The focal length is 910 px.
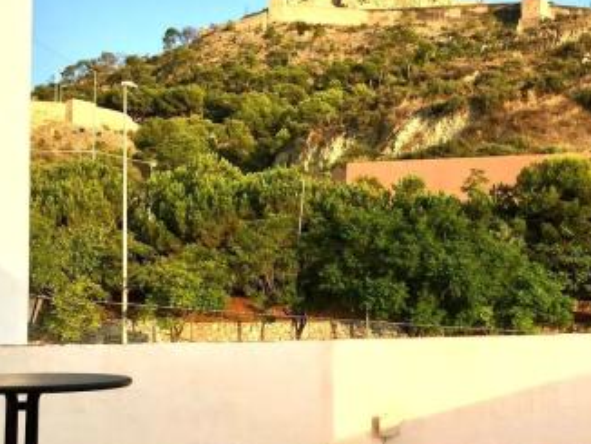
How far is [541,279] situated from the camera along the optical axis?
24.0 meters

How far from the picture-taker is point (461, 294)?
2294cm

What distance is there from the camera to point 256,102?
43775 mm

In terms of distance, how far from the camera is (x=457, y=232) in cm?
2510

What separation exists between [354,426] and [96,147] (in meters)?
38.3

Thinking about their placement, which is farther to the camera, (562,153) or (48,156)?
(48,156)

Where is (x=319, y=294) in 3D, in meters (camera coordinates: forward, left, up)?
(24.66, -0.67, -1.97)

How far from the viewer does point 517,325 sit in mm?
22745

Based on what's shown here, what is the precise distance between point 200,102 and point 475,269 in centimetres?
2495

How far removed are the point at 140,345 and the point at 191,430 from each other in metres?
0.45

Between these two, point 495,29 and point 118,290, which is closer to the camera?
point 118,290

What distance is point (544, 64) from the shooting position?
46104 mm

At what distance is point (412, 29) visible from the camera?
63.3 metres

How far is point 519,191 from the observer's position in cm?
2838

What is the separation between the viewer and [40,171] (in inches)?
1240

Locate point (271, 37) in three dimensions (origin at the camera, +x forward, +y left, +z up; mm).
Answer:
(61892, 1591, 12336)

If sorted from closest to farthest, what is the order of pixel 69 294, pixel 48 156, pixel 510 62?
1. pixel 69 294
2. pixel 48 156
3. pixel 510 62

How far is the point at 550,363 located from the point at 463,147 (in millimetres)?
34445

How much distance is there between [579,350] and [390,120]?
37.4 meters

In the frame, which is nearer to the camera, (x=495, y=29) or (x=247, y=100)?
(x=247, y=100)

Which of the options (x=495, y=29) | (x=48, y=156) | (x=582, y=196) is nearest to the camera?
(x=582, y=196)

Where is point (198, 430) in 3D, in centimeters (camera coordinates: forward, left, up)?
(415, 44, -95)

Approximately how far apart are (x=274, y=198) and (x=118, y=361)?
23433 mm
